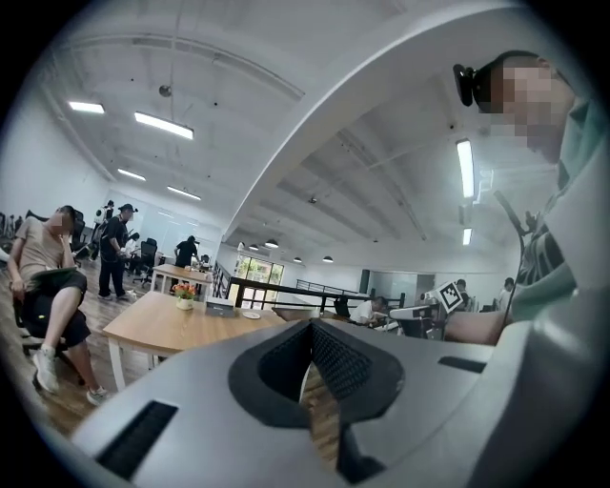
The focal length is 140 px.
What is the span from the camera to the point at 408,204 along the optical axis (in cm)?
315.4

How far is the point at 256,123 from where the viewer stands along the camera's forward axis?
2.159 m

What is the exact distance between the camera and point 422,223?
154.53 inches

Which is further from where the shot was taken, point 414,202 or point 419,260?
point 419,260

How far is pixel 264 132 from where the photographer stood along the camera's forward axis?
2.354 m

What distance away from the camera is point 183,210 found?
451.7cm

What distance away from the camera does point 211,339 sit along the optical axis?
0.605m

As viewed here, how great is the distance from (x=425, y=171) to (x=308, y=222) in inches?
186.16

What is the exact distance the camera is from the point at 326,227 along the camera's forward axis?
6527 millimetres

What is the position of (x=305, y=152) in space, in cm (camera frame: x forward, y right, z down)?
(106.4, -1.9, -79.7)

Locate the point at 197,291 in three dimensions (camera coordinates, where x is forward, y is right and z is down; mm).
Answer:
(3503, -3208, 1269)

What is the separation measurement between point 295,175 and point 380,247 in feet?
16.238

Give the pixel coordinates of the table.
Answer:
[153, 329]

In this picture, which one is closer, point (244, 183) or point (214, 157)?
point (214, 157)

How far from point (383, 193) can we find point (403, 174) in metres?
1.029

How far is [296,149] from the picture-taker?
3.424 feet

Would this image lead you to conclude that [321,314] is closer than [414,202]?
Yes

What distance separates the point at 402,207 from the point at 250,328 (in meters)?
4.118
